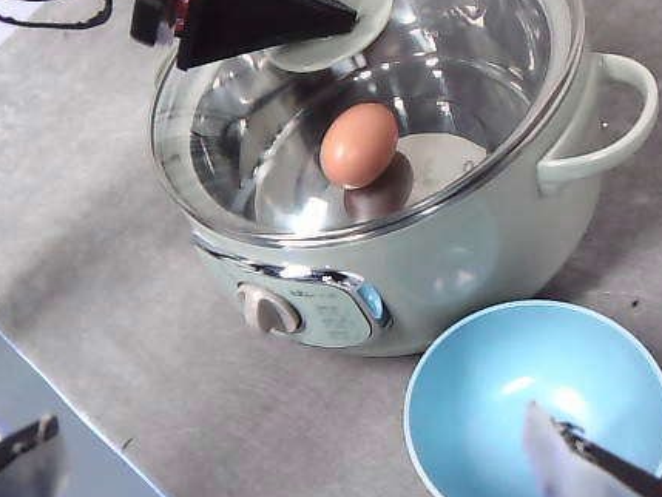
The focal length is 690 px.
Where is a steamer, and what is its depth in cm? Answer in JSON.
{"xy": [443, 241], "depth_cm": 32.2}
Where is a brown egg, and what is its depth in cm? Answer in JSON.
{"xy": [360, 144], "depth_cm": 41.2}
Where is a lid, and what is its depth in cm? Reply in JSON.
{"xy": [474, 40], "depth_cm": 40.1}
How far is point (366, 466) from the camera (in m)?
0.403
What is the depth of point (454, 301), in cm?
35.6
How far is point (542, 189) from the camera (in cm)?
32.6
